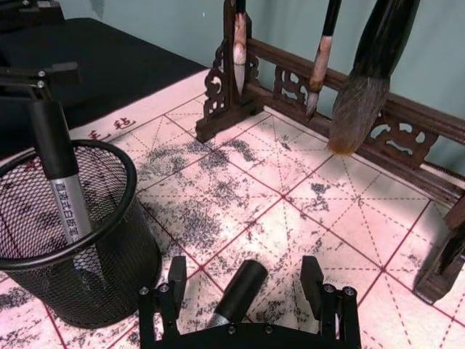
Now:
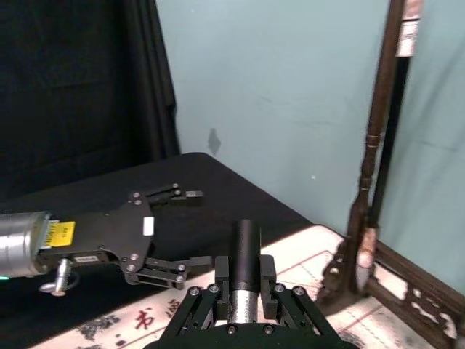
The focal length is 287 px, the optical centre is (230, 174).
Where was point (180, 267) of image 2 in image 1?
[40, 74]
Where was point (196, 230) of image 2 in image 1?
[85, 86]
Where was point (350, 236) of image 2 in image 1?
[226, 39]
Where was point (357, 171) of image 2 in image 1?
out of view
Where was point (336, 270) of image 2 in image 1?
[218, 80]
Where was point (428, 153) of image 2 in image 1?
out of view
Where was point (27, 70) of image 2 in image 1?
out of view
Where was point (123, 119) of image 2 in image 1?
out of view
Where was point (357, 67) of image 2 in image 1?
out of view
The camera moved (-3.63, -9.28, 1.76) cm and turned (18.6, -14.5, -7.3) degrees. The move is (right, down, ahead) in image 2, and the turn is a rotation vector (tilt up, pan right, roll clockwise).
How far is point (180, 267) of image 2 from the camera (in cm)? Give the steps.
Same point in image 1: (40, 74)
Lens distortion: small
Corrected for the turn = (40, 74) rotated by (-18.6, 14.5, 7.3) degrees = (145, 162)
Shift in y = 162 - 267 = -105 px
Pixels from centre = 162 - 174 = -12 px
Depth = (focal length × move down - pixels from centre × move ahead) / shift = (287 × (-9.28) - (-12) × 1.76) / (-105) = (-2663.36 - (-21.12)) / (-105) = -2642.24 / (-105) = 25.2 cm
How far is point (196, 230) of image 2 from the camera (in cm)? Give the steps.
Same point in image 1: (85, 86)
Lens distortion: small
Corrected for the turn = (85, 86) rotated by (-18.6, 14.5, 7.3) degrees = (177, 174)
Shift in y = 174 - 230 = -56 px
Pixels from centre = 174 - 174 = 0 px
Depth = (focal length × move down - pixels from centre × move ahead) / shift = (287 × (-9.28) - 0 × 1.76) / (-56) = (-2663.36 - 0) / (-56) = -2663.36 / (-56) = 47.6 cm
